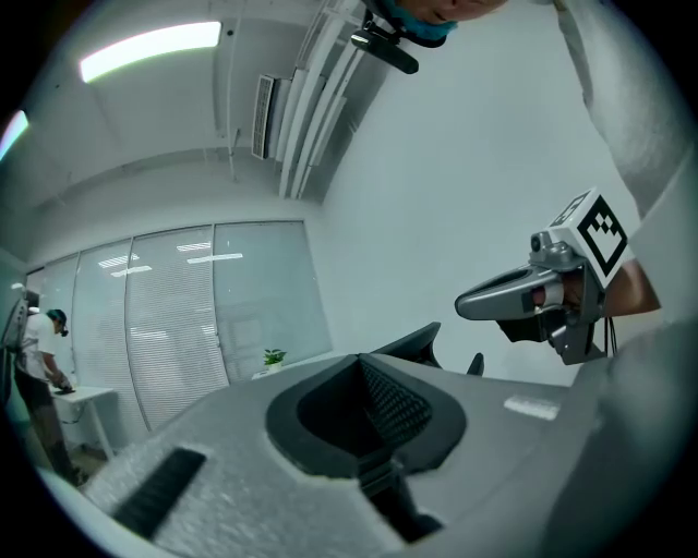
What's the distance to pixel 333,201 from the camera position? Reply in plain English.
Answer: About 2.10m.
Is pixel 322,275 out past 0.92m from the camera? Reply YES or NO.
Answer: YES
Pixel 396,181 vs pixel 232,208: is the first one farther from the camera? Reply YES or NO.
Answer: NO
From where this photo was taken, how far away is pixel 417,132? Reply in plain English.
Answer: Close to 0.88m.
